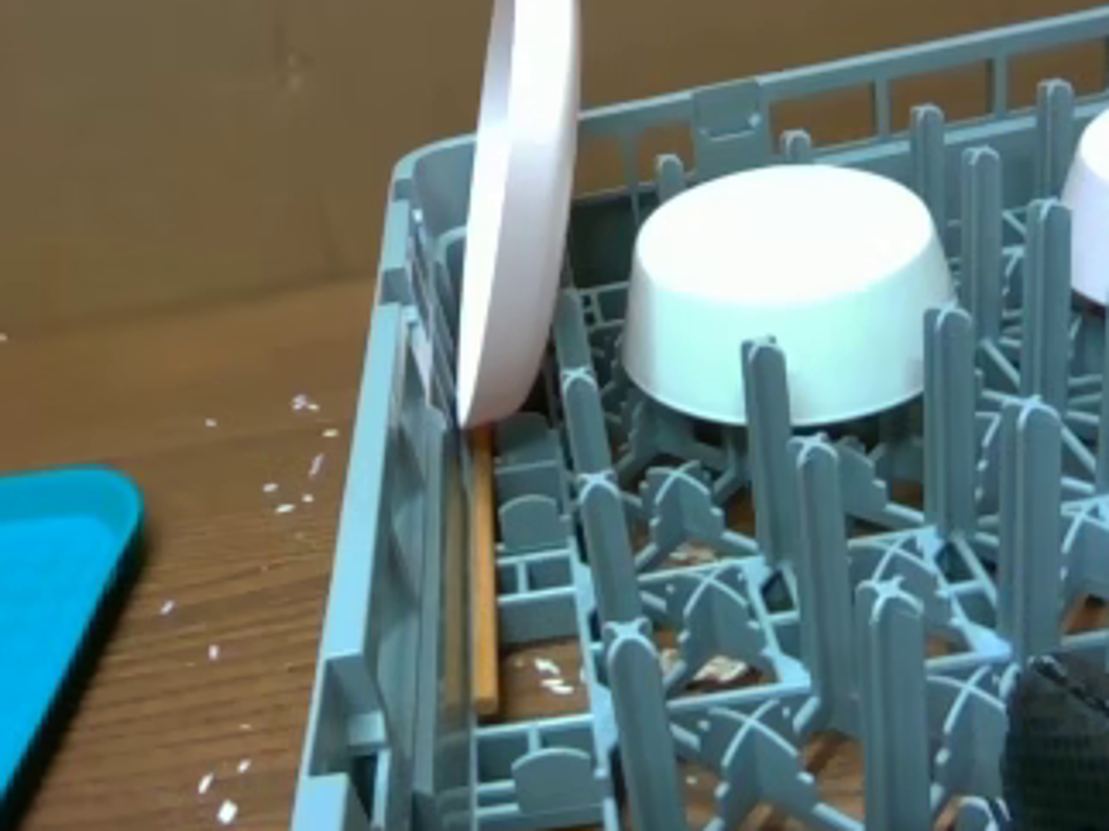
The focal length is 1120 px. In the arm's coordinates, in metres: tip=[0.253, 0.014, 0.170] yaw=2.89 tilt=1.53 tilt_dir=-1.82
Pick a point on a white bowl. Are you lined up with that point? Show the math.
White bowl: at (791, 255)
Going straight down, the gripper lands: below the image
Error right in the image ≈ 0.084 m
Error up in the image ≈ 0.254 m
Image right, in the arm's axes = (cos(yaw), sin(yaw)) = (cos(2.89), sin(2.89)) = (-0.969, 0.249)
Image up, in the arm's axes = (-sin(yaw), cos(yaw)) = (-0.249, -0.969)
Move = error right × image right + error up × image up = 0.084 × (-0.969, 0.249) + 0.254 × (-0.249, -0.969) = (-0.145, -0.225) m
New position = tip + move = (0.253, 0.014) + (-0.145, -0.225) = (0.108, -0.211) m
Length of the move = √((-0.145)² + (-0.225)²) = 0.268 m
Lined up (within 0.02 m)? 0.268 ≥ 0.02, so no
